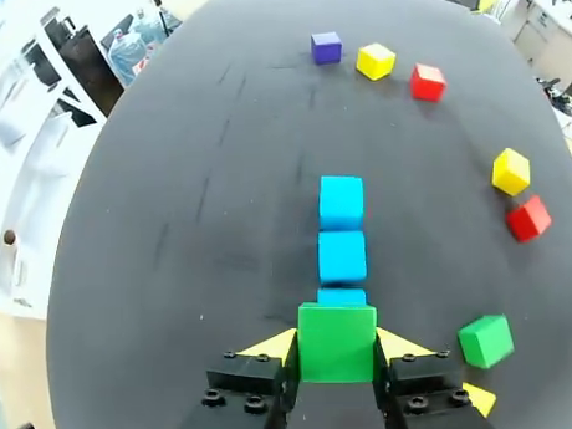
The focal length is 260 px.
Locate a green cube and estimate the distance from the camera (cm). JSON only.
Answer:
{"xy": [336, 337], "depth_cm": 9.1}

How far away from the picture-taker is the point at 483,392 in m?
0.111

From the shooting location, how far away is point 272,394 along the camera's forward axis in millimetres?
62

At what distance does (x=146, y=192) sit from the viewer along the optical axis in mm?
242

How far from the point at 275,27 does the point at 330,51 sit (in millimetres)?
141

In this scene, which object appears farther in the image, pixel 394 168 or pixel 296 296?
pixel 394 168

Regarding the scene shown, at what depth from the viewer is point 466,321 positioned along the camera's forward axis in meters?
0.158

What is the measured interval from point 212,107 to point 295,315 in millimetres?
234

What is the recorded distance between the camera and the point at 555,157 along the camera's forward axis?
0.658ft

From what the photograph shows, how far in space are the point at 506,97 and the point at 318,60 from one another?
10.60 inches

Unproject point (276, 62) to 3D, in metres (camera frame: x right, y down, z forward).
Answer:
(-0.020, -0.191, 0.293)

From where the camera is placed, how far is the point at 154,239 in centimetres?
22.1

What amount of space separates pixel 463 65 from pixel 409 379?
40.9 centimetres

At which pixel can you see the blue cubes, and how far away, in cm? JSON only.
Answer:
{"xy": [342, 255], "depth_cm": 16.4}

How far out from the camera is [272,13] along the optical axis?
14.26 inches

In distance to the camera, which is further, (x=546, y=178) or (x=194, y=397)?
(x=546, y=178)

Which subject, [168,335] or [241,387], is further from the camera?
[168,335]

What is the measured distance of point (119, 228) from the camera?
9.12 inches

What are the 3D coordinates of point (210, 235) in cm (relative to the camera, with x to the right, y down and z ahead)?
(-6.4, 1.7, 21.4)
